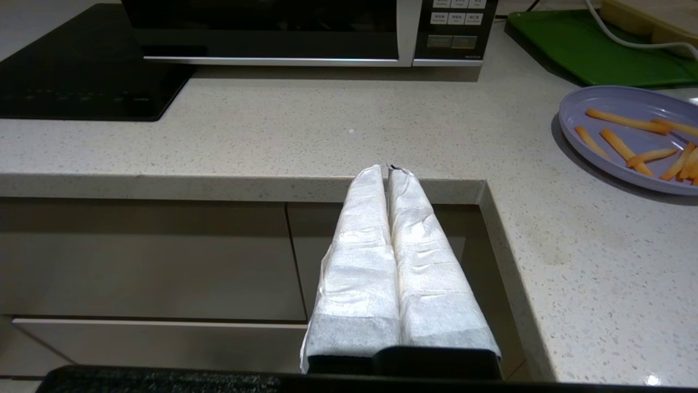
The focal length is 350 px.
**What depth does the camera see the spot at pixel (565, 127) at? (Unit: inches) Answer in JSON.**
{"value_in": 15.4}

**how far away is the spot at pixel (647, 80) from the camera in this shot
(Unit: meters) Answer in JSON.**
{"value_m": 0.506}

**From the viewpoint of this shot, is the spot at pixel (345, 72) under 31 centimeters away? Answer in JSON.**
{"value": false}

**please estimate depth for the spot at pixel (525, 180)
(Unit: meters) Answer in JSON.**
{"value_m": 0.366}

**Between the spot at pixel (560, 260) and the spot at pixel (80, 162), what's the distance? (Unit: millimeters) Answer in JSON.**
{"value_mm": 490}

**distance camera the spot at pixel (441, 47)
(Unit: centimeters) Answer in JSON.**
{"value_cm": 47.7}

